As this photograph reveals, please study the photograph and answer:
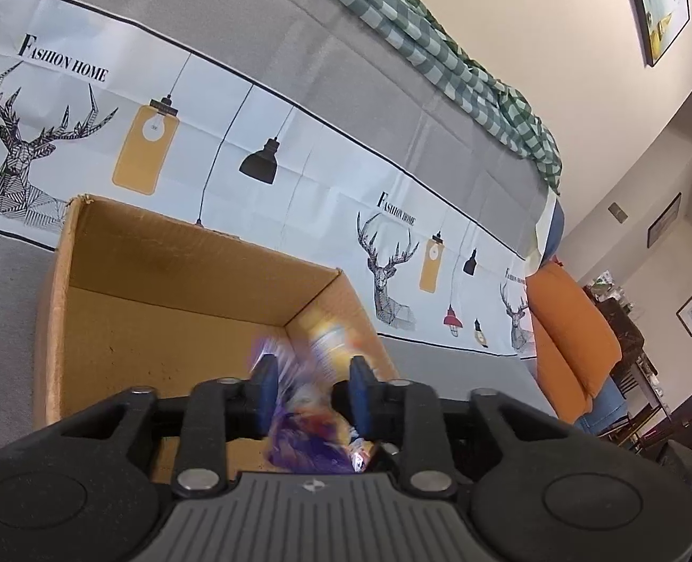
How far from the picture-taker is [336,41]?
0.516 metres

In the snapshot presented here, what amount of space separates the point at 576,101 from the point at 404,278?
97.8 centimetres

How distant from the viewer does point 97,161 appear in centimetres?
40.2

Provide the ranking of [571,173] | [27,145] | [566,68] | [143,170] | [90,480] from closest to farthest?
[90,480], [27,145], [143,170], [566,68], [571,173]

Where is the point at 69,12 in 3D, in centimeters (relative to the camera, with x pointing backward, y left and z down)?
(-29.5, 31.7, -31.5)

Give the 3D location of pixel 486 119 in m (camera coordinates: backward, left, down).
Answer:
(-0.788, -0.317, -0.355)

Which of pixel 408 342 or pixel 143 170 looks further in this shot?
pixel 408 342

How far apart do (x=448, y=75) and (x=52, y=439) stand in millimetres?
782

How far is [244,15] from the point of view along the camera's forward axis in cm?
42.2

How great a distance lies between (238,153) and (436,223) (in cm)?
47.1

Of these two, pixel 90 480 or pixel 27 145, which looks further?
pixel 27 145

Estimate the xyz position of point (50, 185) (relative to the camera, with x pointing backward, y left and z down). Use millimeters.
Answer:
(-355, 341, -110)

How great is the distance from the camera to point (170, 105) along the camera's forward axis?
1.431ft

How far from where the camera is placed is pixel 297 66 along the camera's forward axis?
505 mm

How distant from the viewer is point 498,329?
107.0cm

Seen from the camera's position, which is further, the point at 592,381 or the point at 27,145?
the point at 592,381

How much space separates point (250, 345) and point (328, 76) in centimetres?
40.7

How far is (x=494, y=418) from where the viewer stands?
0.268 ft

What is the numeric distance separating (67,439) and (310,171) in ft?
1.896

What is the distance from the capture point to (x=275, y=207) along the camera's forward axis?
58.5cm

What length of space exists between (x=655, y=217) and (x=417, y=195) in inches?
124.09

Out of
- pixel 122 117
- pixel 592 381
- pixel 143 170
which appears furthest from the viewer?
pixel 592 381

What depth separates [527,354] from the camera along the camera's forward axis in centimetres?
111.6
